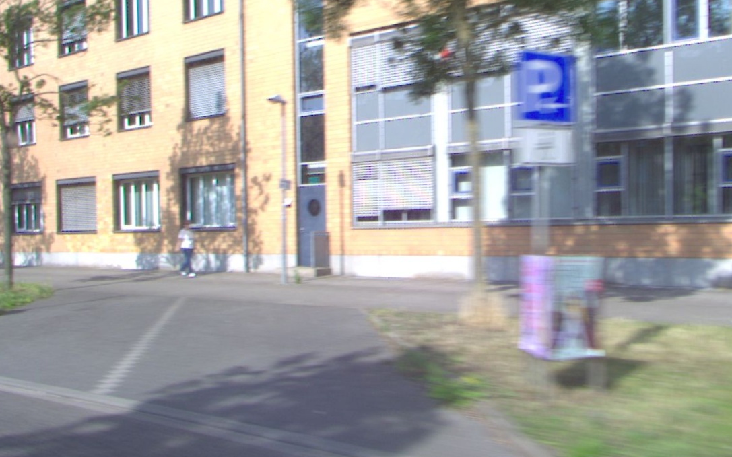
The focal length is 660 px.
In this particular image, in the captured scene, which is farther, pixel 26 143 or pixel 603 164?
pixel 26 143

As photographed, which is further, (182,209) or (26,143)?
(26,143)

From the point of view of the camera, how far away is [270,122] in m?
20.5

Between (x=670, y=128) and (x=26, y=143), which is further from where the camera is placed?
(x=26, y=143)

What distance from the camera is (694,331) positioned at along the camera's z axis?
27.4ft

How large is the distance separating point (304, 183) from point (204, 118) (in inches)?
183

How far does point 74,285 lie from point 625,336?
15.3 meters

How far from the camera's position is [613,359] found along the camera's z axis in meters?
7.17

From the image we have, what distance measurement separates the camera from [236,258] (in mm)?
21489

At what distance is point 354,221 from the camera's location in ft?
61.2

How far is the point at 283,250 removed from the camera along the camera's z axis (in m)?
20.3

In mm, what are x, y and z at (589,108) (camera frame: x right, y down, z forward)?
(5077, -2630, 14672)

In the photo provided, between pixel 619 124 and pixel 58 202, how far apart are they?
22317mm

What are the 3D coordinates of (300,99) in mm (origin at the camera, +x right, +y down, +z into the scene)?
(-1913, -3685, 19912)

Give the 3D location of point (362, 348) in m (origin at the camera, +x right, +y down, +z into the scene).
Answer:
(-0.03, 1.48, 8.43)

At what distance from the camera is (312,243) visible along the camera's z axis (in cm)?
1855

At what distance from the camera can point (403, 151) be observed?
17576mm

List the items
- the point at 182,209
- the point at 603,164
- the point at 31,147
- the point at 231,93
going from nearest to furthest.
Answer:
the point at 603,164 → the point at 231,93 → the point at 182,209 → the point at 31,147

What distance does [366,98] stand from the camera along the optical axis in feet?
60.6

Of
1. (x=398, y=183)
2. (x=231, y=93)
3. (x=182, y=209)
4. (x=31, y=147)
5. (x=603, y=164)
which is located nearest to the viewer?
(x=603, y=164)

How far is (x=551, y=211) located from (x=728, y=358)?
8.74 m

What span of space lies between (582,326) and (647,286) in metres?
9.33

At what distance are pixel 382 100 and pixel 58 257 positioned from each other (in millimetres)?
16431
